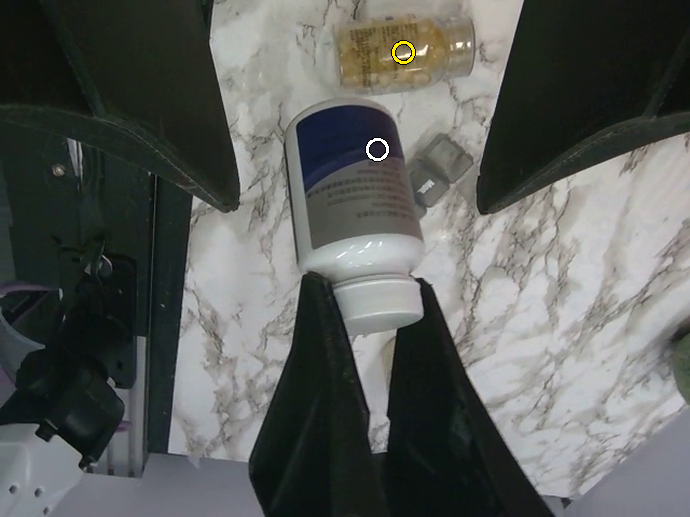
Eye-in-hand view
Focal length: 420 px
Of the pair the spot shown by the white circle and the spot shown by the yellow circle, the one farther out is the spot shown by the yellow circle.
